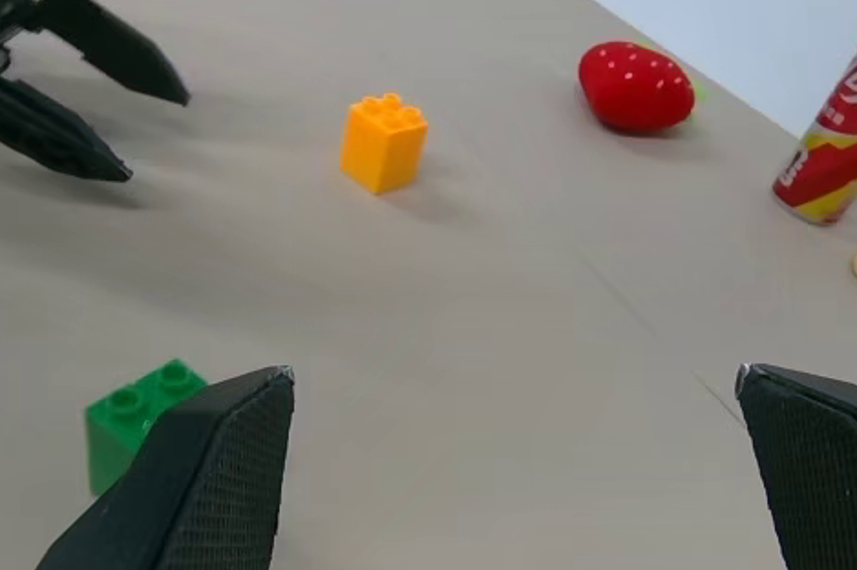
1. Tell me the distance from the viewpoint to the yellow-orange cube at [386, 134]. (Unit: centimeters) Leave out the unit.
35.6
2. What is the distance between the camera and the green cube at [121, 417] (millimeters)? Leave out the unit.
186
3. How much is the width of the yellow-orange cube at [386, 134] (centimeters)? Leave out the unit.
4.0
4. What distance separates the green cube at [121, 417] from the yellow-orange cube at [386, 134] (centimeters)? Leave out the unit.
21.3
